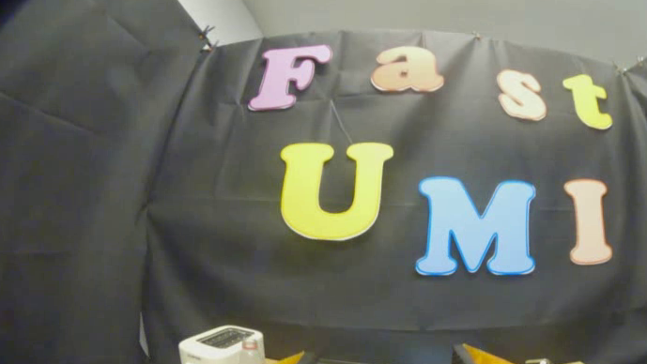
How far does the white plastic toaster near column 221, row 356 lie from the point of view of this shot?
Approx. 50.2 centimetres

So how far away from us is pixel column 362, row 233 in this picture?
Approx. 84.6 centimetres

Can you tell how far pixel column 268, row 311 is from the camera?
Approx. 83.3 centimetres

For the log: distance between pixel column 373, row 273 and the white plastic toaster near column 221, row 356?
Approx. 48.9 centimetres

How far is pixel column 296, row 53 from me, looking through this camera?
Approx. 114.1 centimetres

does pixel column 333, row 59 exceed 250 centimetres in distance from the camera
No

